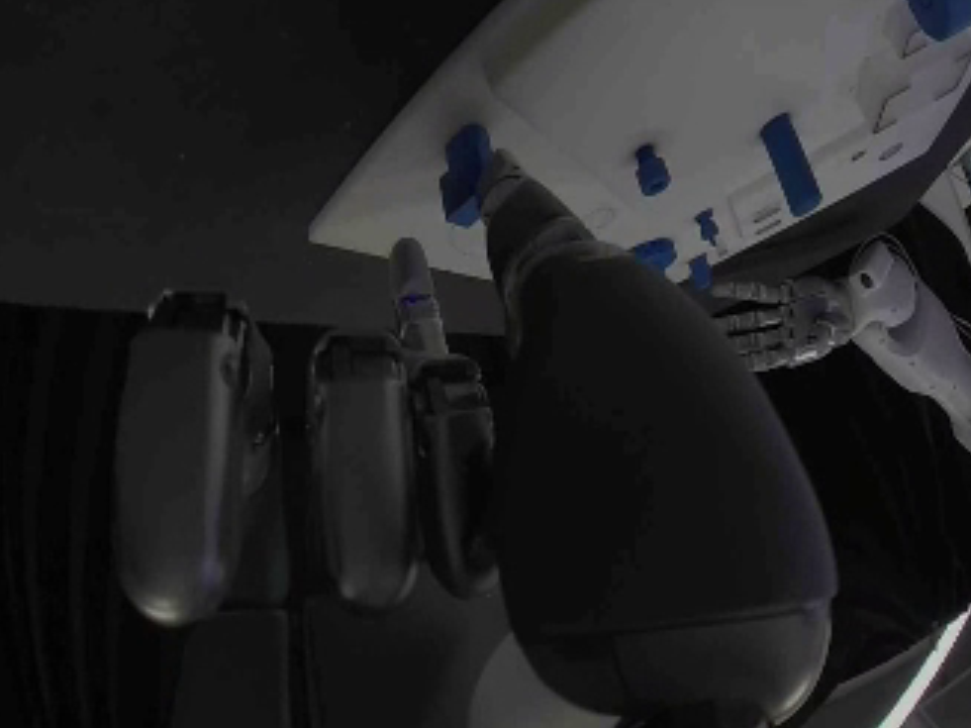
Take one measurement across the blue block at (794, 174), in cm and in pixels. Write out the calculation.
Actual size ≈ 3.8 cm
Opposite edges: (772, 121), (810, 212)
Apparent size = √((810 - 772)² + (212 - 121)²) = 99 px
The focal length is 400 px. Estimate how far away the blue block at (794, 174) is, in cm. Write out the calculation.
Depth = focal length · actual size / apparent size = 400 · 3.8 / 99 = 15.4 cm
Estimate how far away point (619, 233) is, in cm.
26.6
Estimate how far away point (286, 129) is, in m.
0.127
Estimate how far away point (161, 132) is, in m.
0.105
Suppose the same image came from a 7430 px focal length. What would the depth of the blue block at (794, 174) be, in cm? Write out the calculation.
Depth = focal length · actual size / apparent size = 7430 · 3.8 / 99 = 285.2 cm
